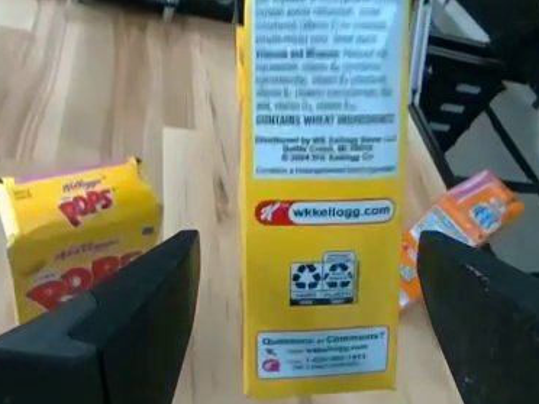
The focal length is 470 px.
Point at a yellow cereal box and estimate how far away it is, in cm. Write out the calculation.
Position in the image: (81, 216)
Edge pixels: (7, 251), (160, 222)
Apparent size = √((160 − 7)² + (251 − 222)²) = 156 px
Real size ≈ 7.1 cm
Depth = focal length × real size / apparent size = 470 × 7.1 / 156 = 21.4 cm
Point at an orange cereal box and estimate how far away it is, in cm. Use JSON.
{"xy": [477, 209], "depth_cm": 32.3}
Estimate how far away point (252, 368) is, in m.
0.123
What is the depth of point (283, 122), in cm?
11.2
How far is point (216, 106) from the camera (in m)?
0.495
